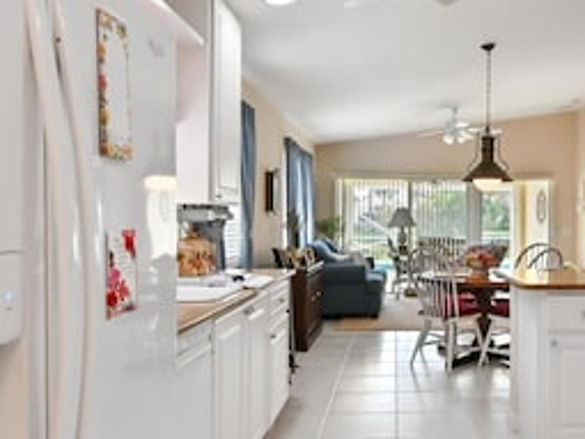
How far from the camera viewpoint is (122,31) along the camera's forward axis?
50.9 inches

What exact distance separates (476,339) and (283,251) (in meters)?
2.04

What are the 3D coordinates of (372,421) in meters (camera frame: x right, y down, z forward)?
(0.51, 1.22, 3.59)

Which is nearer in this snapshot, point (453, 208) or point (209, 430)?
point (209, 430)

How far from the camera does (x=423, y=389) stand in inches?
165

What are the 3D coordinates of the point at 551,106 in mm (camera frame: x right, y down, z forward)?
(3813, -1659, 8235)

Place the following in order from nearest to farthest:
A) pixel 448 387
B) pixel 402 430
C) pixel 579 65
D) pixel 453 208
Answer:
pixel 402 430 → pixel 448 387 → pixel 579 65 → pixel 453 208

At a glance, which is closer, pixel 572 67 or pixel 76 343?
pixel 76 343

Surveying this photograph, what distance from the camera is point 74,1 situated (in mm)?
1131

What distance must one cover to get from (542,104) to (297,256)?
437 centimetres

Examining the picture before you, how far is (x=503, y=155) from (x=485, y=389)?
19.9ft

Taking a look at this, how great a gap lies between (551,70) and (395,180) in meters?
4.43

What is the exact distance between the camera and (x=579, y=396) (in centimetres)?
271

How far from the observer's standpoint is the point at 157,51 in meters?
1.45

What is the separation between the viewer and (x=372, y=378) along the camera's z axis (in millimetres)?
4592

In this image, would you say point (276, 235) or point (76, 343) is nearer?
point (76, 343)

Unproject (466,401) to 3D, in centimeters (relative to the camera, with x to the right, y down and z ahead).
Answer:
(118, 122, 386)

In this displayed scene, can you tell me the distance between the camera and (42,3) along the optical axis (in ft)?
3.47

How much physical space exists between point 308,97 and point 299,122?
168 cm

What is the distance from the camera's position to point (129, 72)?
1.32 meters

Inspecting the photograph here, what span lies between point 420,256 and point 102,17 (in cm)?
580

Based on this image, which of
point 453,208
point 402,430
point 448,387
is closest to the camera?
point 402,430

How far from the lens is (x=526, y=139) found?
9187 mm
